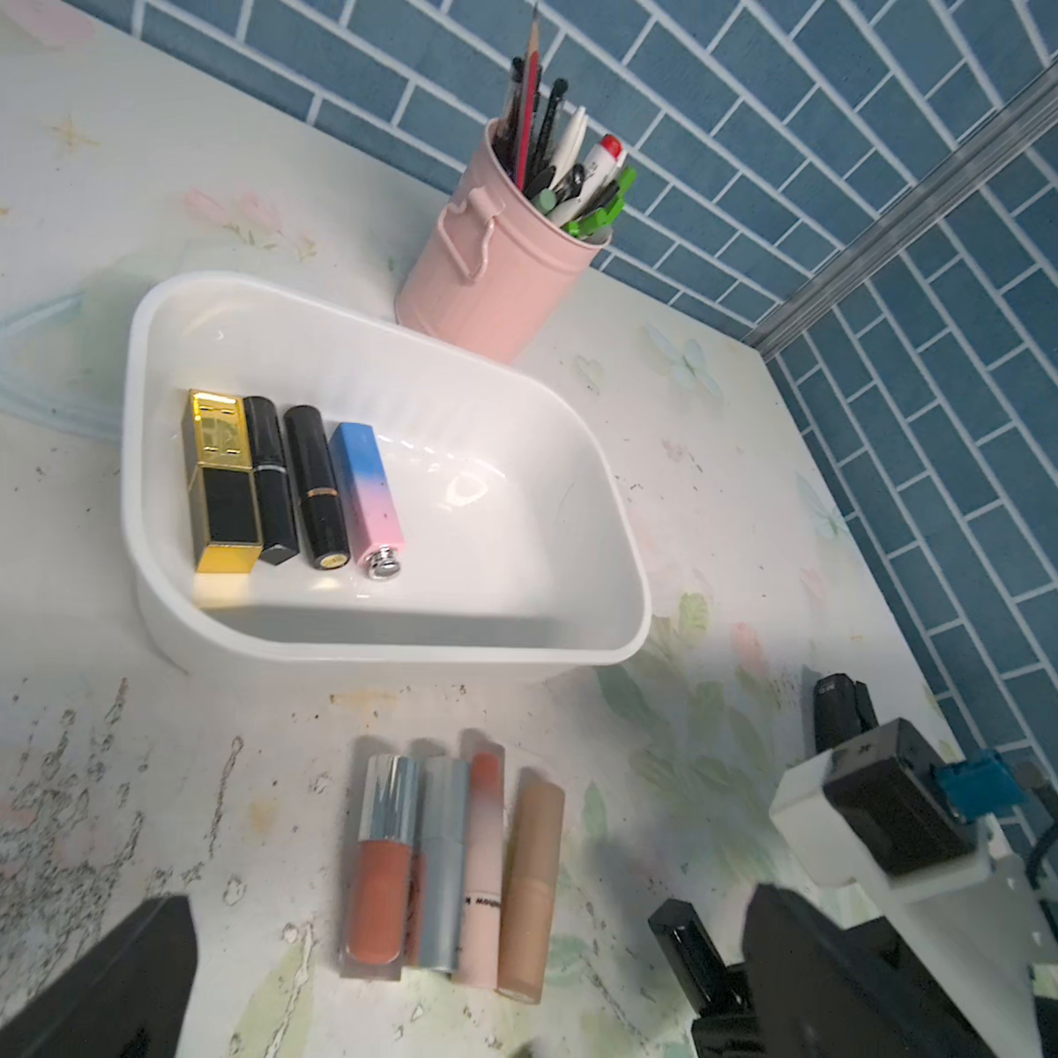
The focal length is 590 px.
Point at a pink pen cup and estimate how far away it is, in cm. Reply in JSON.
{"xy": [495, 273], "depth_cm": 35.0}
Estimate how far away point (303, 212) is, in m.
0.40
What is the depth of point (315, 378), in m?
0.30
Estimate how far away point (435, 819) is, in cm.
24.6
